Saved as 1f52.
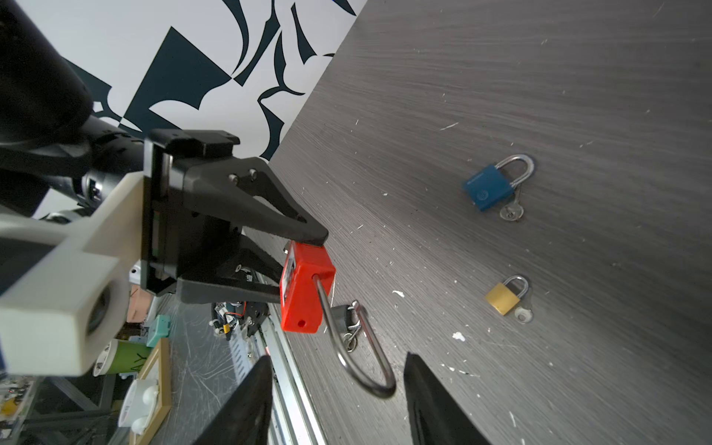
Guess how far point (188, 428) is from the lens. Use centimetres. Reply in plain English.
47 cm.

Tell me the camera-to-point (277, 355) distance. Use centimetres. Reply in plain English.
That's 39 cm.

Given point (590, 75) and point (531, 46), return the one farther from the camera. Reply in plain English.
Point (531, 46) is the farther one.

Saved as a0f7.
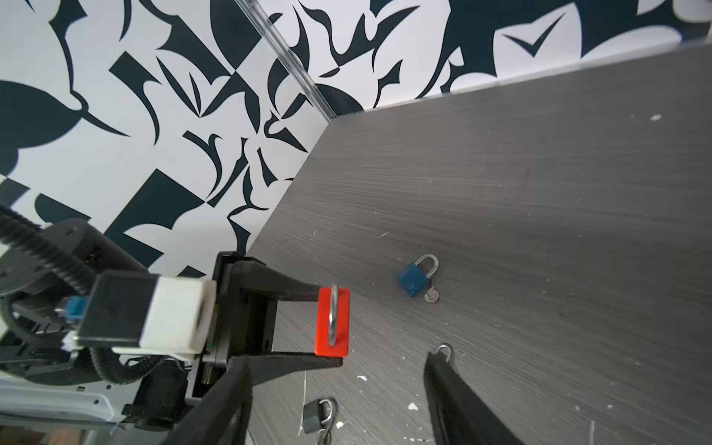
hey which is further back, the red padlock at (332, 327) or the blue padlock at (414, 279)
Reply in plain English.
It would be the blue padlock.

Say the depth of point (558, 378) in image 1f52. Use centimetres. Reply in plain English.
I'd say 19 cm.

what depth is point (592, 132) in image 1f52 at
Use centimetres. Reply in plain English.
Roughly 23 cm from the viewpoint.

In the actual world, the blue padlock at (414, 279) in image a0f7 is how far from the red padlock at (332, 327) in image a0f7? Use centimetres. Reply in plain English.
~23 cm

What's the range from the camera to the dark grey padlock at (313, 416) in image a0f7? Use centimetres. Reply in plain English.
34 cm.

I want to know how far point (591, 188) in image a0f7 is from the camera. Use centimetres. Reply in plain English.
Point (591, 188) in image a0f7 sits about 29 cm away.

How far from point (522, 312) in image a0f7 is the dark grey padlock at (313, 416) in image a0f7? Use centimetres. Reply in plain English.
About 29 cm, straight-line.

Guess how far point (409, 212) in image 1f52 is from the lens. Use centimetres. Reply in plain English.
Depth: 32 cm.

